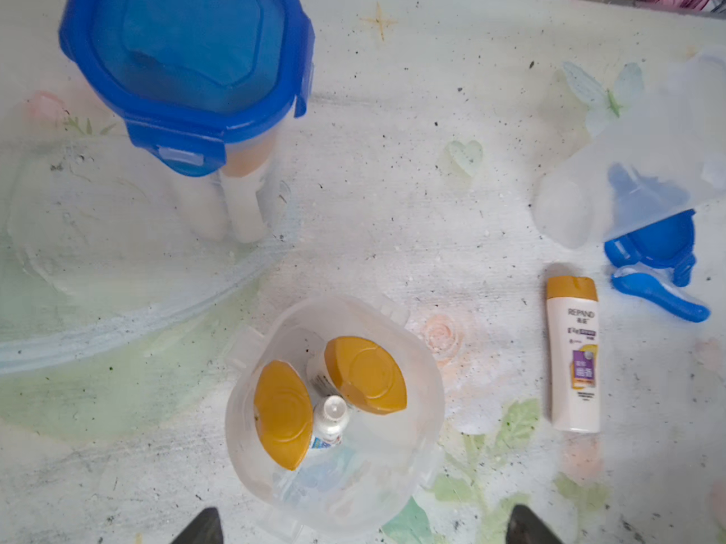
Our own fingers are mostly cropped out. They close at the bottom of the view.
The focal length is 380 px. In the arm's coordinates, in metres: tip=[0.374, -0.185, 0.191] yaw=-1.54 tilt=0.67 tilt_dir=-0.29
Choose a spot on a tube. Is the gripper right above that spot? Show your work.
Tube: at (331, 417)
Going straight down, the gripper lands at: (308, 434)
Gap right in the image ≈ 0.002 m
Gap up in the image ≈ 0.020 m
Image right, in the arm's axes = (cos(yaw), sin(yaw)) = (cos(-1.54), sin(-1.54)) = (0.031, -1.000)
Image up, in the arm's axes = (-sin(yaw), cos(yaw)) = (1.000, 0.031)
Move = gap right × image right + gap up × image up = 0.002 × (0.031, -1.000) + 0.020 × (1.000, 0.031) = (0.020, -0.001) m
Target = tip + move = (0.374, -0.185) + (0.020, -0.001) = (0.394, -0.186) m
Distance to move = √(0.020² + (-0.001)²) = 0.02002 m
Lined up (within 0.02 m)? 0.02002 ≥ 0.02, so no
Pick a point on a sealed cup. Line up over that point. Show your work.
Sealed cup: at (192, 77)
Going straight down, the gripper lands at: (308, 434)
Gap right in the image ≈ -0.056 m
Gap up in the image ≈ 0.137 m
Image right, in the arm's axes = (cos(yaw), sin(yaw)) = (cos(-1.54), sin(-1.54)) = (0.031, -1.000)
Image up, in the arm's axes = (-sin(yaw), cos(yaw)) = (1.000, 0.031)
Move = gap right × image right + gap up × image up = -0.056 × (0.031, -1.000) + 0.137 × (1.000, 0.031) = (0.135, 0.060) m
Target = tip + move = (0.374, -0.185) + (0.135, 0.060) = (0.509, -0.125) m
Distance to move = √(0.135² + 0.060²) = 0.148 m
Lined up before moving (within 0.02 m)? 0.148 ≥ 0.02, so no
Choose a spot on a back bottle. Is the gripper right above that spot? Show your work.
Back bottle: at (574, 355)
Going straight down, the gripper lands at: (308, 434)
Gap right in the image ≈ 0.207 m
Gap up in the image ≈ 0.053 m
Image right, in the arm's axes = (cos(yaw), sin(yaw)) = (cos(-1.54), sin(-1.54)) = (0.031, -1.000)
Image up, in the arm's axes = (-sin(yaw), cos(yaw)) = (1.000, 0.031)
Move = gap right × image right + gap up × image up = 0.207 × (0.031, -1.000) + 0.053 × (1.000, 0.031) = (0.059, -0.205) m
Target = tip + move = (0.374, -0.185) + (0.059, -0.205) = (0.433, -0.390) m
Distance to move = √(0.059² + (-0.205)²) = 0.213 m
Lined up (within 0.02 m)? 0.213 ≥ 0.02, so no
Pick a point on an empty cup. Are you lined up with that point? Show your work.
Empty cup: at (659, 149)
Going straight down, the gripper lands at: (308, 434)
Gap right in the image ≈ 0.200 m
Gap up in the image ≈ 0.165 m
Image right, in the arm's axes = (cos(yaw), sin(yaw)) = (cos(-1.54), sin(-1.54)) = (0.031, -1.000)
Image up, in the arm's axes = (-sin(yaw), cos(yaw)) = (1.000, 0.031)
Move = gap right × image right + gap up × image up = 0.200 × (0.031, -1.000) + 0.165 × (1.000, 0.031) = (0.171, -0.195) m
Target = tip + move = (0.374, -0.185) + (0.171, -0.195) = (0.545, -0.380) m
Distance to move = √(0.171² + (-0.195)²) = 0.259 m
Lined up (within 0.02 m)? 0.259 ≥ 0.02, so no
